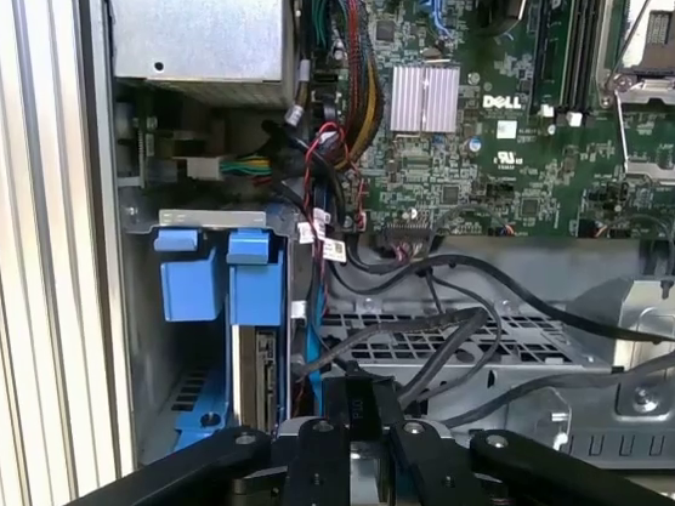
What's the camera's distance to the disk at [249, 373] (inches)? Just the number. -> 8.4
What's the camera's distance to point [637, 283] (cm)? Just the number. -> 27.8
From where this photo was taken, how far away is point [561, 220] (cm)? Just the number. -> 35.2
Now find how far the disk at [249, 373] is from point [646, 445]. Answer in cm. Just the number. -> 25.4
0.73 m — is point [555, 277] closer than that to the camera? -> yes
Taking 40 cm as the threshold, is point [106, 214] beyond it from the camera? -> no
